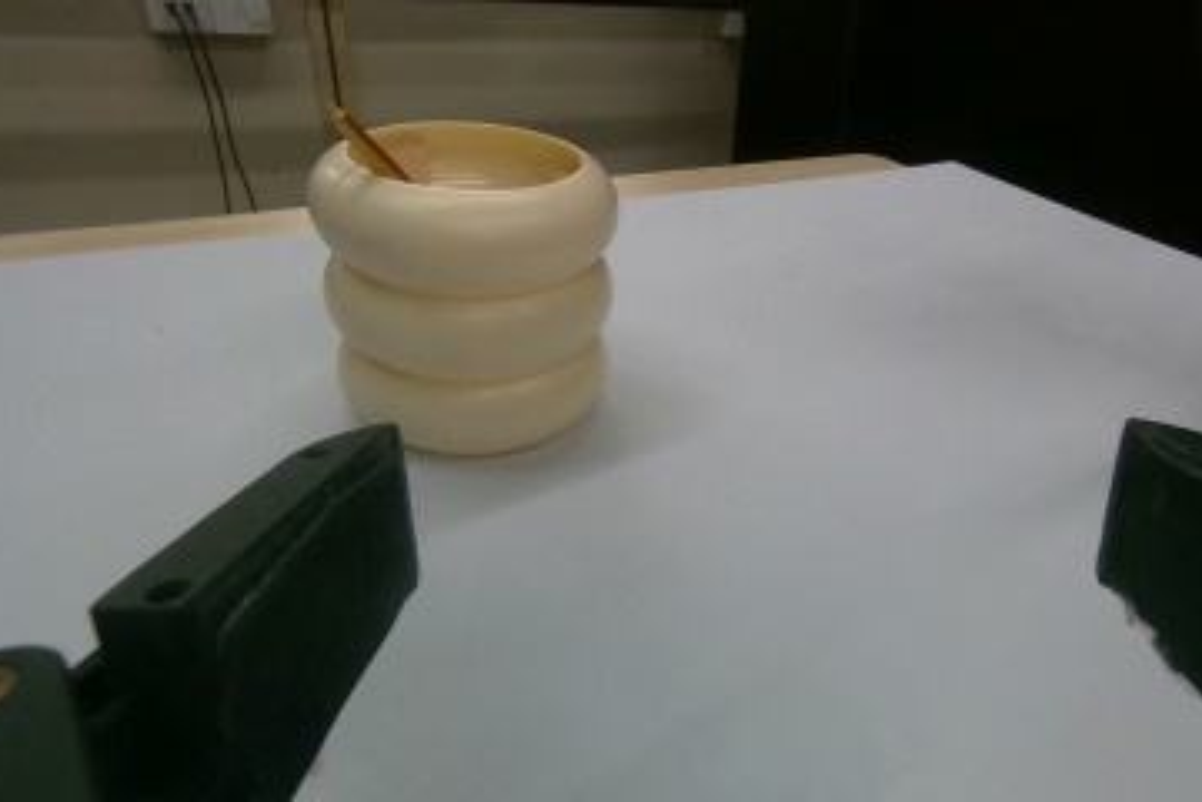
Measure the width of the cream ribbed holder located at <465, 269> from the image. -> It measures about 3.8 in.
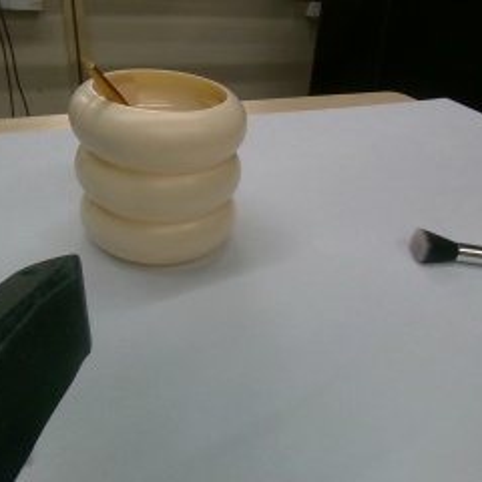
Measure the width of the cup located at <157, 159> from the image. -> It measures about 3.7 in.
